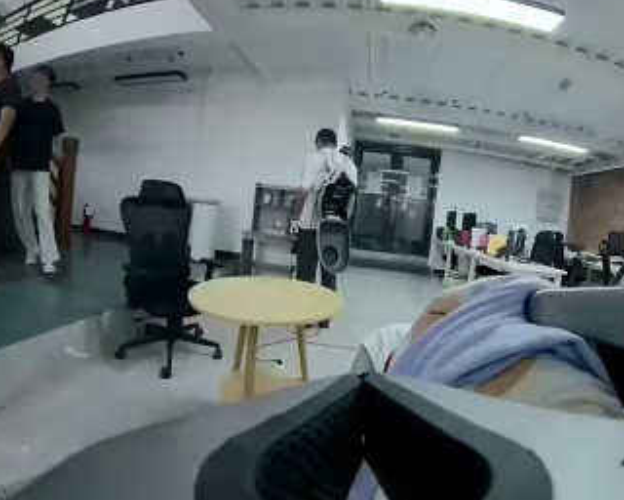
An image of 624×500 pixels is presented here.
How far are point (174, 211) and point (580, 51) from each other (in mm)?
3733

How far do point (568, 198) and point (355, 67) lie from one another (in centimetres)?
454.6

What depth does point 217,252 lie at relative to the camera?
3.830 m

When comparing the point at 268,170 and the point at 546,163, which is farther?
the point at 546,163

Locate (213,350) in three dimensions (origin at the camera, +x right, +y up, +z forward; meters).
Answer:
(-0.703, -0.710, 2.037)

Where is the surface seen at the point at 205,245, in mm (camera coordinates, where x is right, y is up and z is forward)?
(-1254, 49, 3441)

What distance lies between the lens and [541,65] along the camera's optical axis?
6.923ft

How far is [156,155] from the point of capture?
12.823ft

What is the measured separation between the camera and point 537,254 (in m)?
2.850

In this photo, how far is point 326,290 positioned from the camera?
131.4 centimetres

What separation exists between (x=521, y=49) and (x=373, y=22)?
133.7cm

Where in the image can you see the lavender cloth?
(476, 333)

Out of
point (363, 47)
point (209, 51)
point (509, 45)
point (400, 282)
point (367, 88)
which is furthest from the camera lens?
point (400, 282)

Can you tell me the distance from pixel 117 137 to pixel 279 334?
392.2 cm

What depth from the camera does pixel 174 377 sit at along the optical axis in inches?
64.64

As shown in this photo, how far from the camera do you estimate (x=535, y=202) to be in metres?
4.289

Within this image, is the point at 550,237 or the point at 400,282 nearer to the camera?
the point at 550,237

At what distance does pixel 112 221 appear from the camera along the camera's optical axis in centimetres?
416.1
